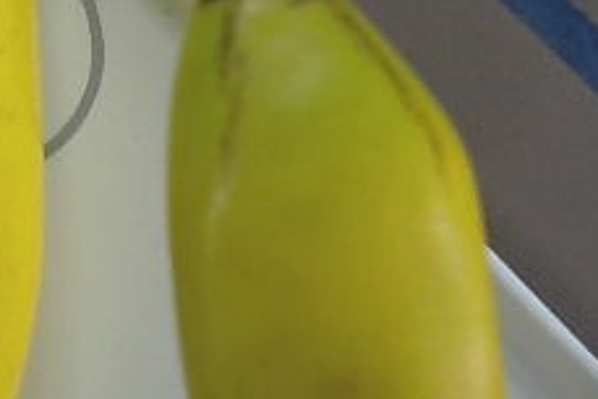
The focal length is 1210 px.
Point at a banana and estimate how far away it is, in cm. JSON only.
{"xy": [330, 259], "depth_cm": 12.7}
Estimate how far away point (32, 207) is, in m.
0.20
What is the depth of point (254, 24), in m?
0.14
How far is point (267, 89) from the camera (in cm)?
13.4
